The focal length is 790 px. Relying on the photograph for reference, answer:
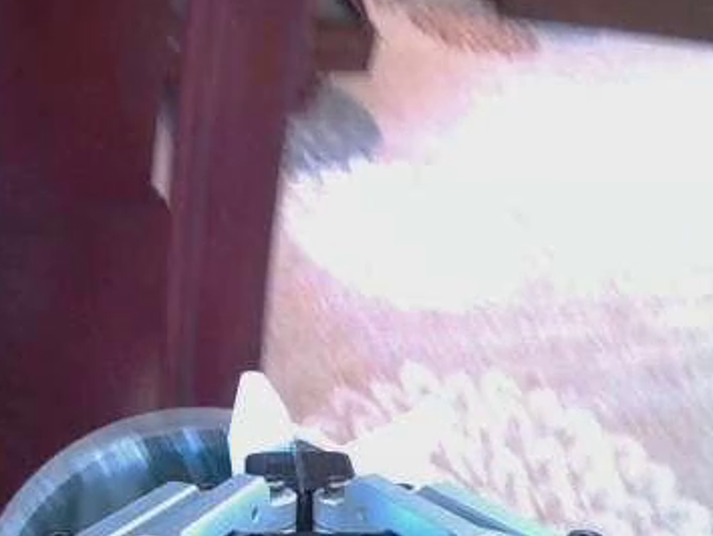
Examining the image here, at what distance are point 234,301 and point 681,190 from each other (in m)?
1.050

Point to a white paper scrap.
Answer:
(258, 410)

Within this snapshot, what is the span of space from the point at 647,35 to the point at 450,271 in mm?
1217

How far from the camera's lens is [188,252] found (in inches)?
19.24

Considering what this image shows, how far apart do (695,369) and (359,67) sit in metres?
0.630

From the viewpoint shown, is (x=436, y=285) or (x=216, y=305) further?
(x=436, y=285)

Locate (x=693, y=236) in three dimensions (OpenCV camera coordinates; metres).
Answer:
(0.497, -0.046, 1.245)

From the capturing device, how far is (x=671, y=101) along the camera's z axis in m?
1.662

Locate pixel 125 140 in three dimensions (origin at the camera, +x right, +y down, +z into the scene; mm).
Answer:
(-246, -136, 817)

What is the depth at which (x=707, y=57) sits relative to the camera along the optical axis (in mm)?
1934

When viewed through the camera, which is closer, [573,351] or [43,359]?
[43,359]

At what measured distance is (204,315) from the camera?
0.509 meters

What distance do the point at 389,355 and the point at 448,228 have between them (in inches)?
11.34

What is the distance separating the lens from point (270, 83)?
449mm

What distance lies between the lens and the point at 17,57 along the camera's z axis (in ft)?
2.346

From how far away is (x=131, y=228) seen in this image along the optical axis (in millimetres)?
831

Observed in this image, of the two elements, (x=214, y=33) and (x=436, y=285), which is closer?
(x=214, y=33)

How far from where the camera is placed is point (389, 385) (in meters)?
0.840
